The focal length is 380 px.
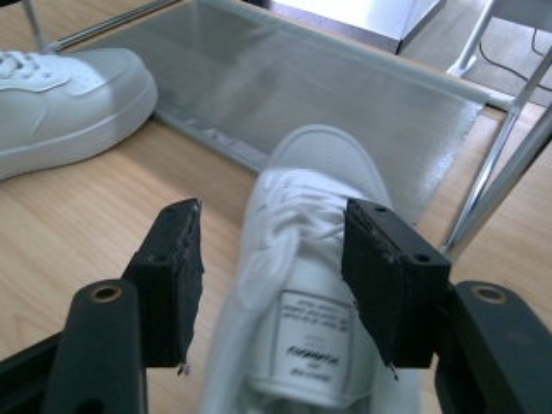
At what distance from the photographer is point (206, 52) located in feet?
1.494

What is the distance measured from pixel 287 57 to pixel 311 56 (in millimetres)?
31

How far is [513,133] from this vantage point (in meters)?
0.406

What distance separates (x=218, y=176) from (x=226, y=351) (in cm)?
19.3

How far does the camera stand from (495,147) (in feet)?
1.266

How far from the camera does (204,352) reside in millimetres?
229

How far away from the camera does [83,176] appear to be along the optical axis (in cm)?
30.8

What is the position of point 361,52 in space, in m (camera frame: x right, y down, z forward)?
(0.107, -0.196, 0.485)

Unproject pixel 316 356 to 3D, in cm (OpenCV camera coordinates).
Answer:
(1.7, 6.2, 15.9)

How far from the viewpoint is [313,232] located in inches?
7.28

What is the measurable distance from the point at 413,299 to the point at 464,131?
376 millimetres

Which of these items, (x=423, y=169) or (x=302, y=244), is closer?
(x=302, y=244)

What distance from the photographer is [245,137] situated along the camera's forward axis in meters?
0.360

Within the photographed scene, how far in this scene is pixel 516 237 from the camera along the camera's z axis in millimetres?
317

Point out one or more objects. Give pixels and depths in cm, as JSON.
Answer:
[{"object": "tongue", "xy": [307, 285], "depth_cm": 17.1}]

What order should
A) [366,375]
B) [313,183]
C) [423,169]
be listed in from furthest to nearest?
[423,169], [313,183], [366,375]

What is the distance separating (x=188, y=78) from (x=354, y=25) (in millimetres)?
1659

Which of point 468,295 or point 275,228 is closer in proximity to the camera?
point 468,295
